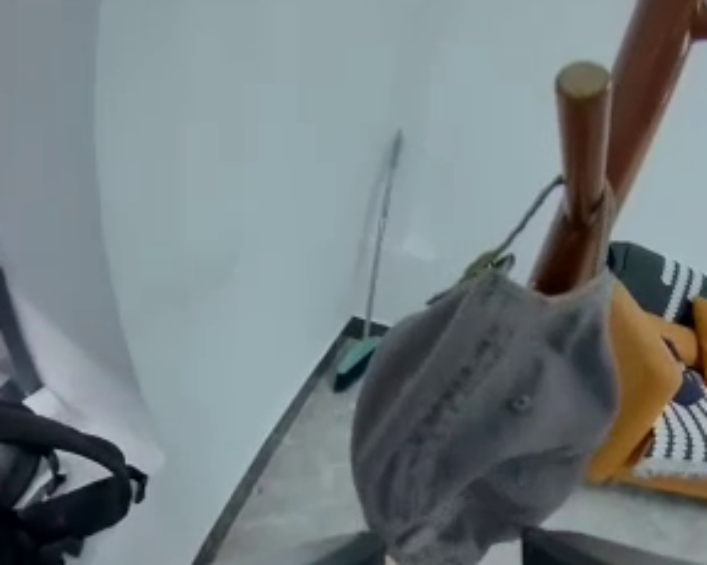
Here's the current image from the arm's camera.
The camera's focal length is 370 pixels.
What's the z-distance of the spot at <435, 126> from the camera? about 1.090 meters
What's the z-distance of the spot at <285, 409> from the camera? about 0.949 meters
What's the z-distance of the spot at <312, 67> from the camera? about 0.619 meters
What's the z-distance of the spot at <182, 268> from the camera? about 0.480 meters
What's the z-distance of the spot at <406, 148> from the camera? about 1.134 meters
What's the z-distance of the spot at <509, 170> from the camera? about 1.077 meters
